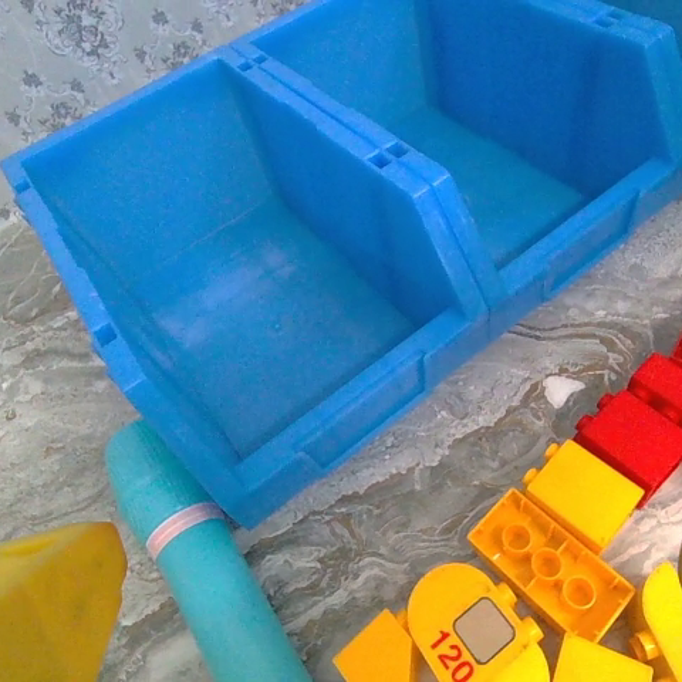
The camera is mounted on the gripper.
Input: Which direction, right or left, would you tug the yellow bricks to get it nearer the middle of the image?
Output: Left.
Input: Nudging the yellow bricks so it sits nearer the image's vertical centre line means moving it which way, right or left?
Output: Left.
